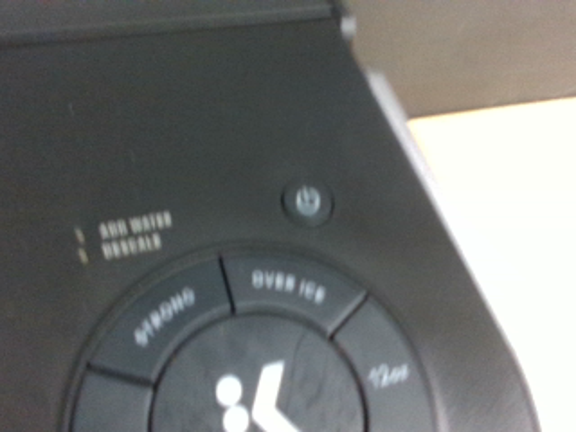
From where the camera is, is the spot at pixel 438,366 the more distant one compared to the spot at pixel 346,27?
Nope
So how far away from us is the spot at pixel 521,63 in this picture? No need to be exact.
It's roughly 55 cm from the lens.
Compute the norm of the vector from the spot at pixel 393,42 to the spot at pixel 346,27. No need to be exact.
About 33 cm.
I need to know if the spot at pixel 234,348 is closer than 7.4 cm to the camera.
Nope
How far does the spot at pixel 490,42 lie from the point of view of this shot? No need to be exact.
The camera is 50 cm from the spot at pixel 490,42.
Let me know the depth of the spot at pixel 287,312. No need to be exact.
I'd estimate 11 cm.
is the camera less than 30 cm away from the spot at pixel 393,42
Nope
